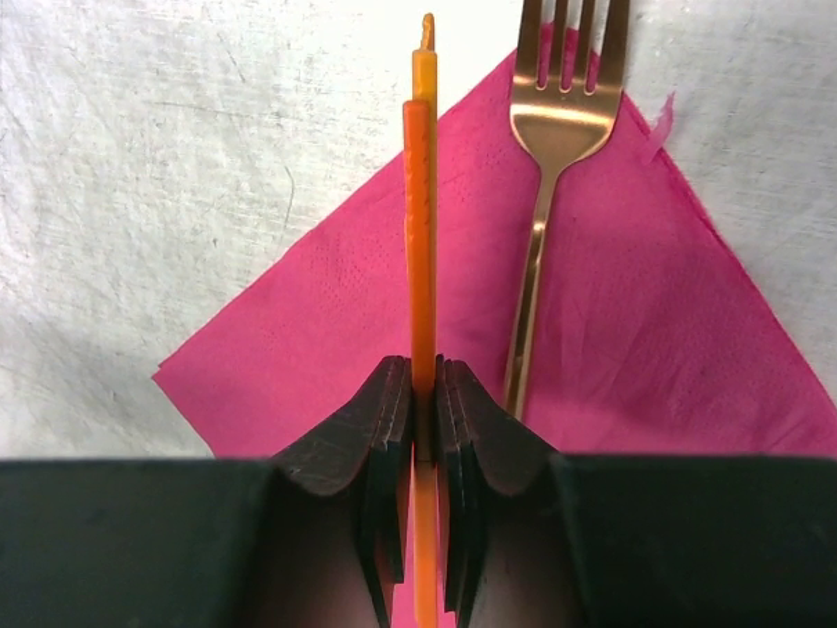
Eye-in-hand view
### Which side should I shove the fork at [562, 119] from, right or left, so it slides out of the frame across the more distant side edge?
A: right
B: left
A

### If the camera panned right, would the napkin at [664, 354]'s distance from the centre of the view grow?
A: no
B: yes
A

